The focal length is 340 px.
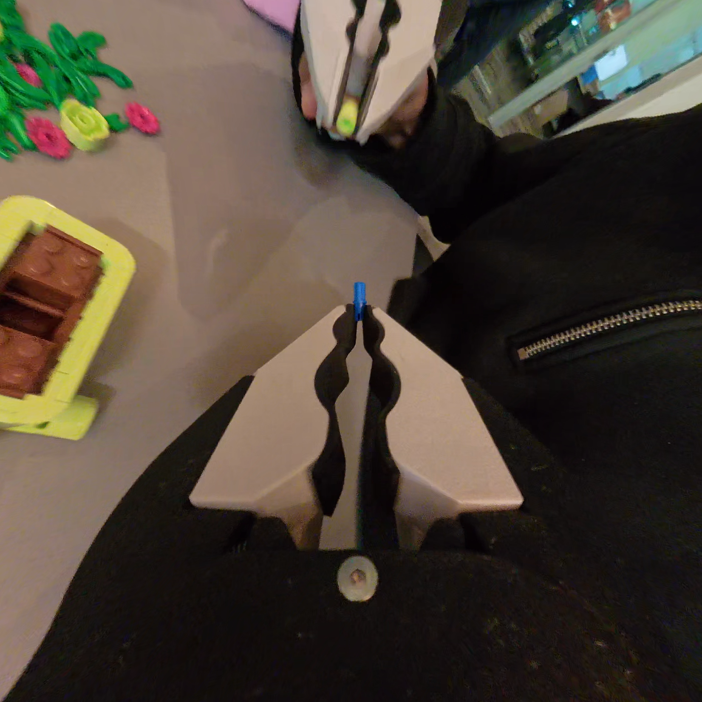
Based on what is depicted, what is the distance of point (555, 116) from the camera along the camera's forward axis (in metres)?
3.51

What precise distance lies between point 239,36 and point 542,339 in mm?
293

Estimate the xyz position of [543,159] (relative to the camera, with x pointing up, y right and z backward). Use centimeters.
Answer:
(17.4, 17.4, -30.1)

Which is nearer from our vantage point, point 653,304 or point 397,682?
point 397,682

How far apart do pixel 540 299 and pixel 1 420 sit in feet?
0.79

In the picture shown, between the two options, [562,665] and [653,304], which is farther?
[653,304]

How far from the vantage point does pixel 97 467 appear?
140 mm

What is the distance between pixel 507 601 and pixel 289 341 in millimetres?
186

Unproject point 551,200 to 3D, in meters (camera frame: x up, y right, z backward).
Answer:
(0.113, 0.151, -0.250)

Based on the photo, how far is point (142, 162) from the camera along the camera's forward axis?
0.18 m

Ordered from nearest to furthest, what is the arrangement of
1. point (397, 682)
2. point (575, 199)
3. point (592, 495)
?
point (397, 682)
point (592, 495)
point (575, 199)

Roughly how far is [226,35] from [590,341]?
0.31 meters

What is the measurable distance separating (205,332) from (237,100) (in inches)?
6.52

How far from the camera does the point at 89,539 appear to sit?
13.4 cm

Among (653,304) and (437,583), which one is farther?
(653,304)

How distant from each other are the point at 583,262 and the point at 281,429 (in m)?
0.21

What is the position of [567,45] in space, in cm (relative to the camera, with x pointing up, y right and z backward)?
(330.5, 233.3, -355.2)

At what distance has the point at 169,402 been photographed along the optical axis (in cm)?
16.3

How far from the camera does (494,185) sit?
0.34 meters

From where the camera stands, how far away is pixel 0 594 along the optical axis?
117 mm

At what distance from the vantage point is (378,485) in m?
0.22

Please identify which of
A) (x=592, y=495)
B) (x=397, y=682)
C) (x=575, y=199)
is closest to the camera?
(x=397, y=682)

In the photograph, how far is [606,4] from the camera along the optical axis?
3.33m
